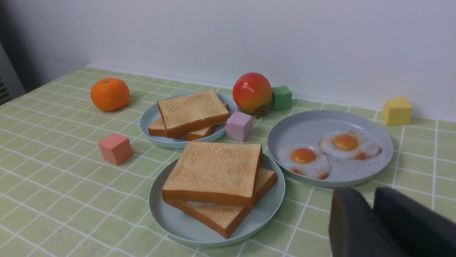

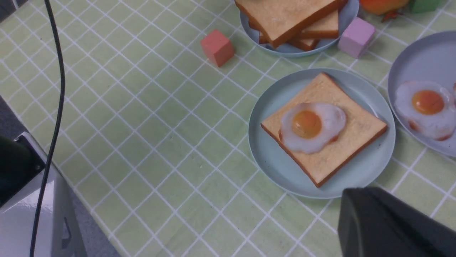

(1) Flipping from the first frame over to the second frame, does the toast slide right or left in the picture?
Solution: right
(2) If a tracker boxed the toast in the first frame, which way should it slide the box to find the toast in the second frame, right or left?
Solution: right
